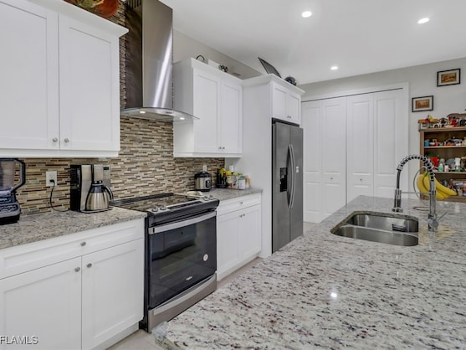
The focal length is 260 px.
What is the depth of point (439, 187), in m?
2.146
